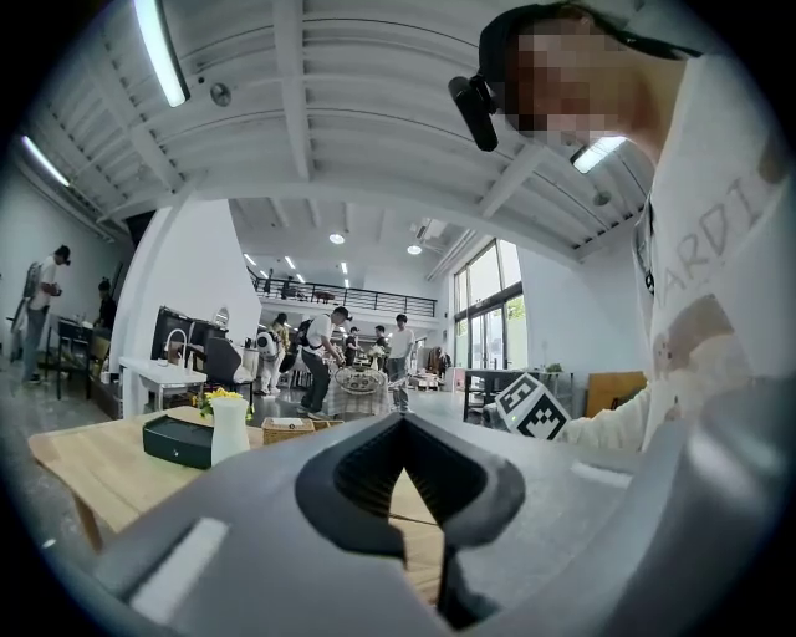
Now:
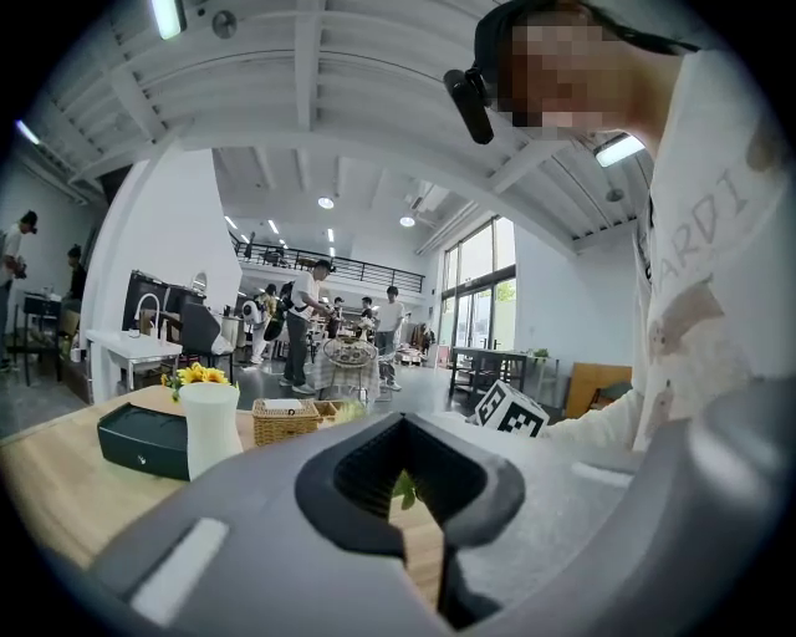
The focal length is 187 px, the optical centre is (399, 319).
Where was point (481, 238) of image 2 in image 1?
[487, 258]
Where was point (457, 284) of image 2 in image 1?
[468, 305]
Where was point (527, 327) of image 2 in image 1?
[540, 343]
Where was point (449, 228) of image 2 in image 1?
[455, 252]
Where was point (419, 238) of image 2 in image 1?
[428, 264]
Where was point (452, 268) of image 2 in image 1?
[462, 290]
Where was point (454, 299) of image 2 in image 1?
[467, 320]
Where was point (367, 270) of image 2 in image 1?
[380, 299]
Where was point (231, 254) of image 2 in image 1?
[251, 290]
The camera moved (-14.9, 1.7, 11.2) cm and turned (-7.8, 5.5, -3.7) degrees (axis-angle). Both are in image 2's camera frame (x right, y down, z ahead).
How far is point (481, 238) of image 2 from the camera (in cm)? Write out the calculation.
Same point in image 1: (487, 258)
Lens distortion: too large to triangulate
Estimated depth ≈ 512.9 cm
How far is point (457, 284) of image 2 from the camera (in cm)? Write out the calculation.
Same point in image 1: (468, 305)
Lens distortion: small
With the camera's turn undone = (468, 305) rotated by (7.8, -5.5, 3.7) degrees = (451, 284)
Parallax in x = 451 - 457 = -6 px, too small to triangulate
Estimated depth ≈ 603.1 cm
